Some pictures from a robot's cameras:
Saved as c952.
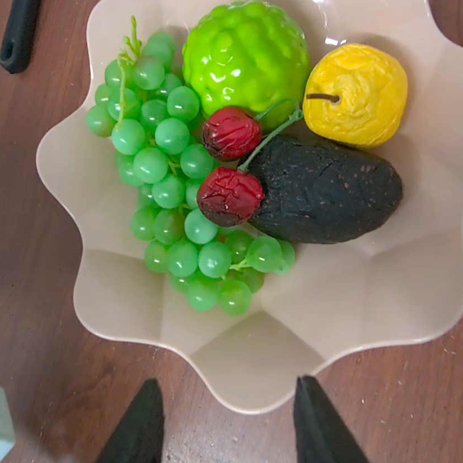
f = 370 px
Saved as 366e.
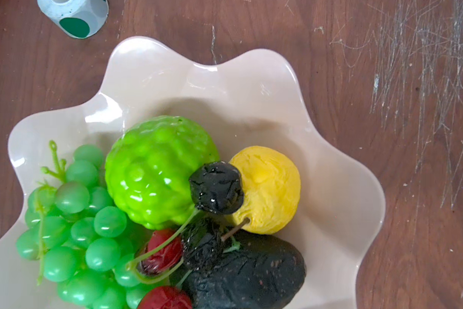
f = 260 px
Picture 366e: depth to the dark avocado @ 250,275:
6 inches
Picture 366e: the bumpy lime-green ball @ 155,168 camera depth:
6 inches
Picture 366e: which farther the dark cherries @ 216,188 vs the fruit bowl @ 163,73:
The fruit bowl
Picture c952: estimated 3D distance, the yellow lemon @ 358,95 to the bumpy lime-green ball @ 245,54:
2 inches
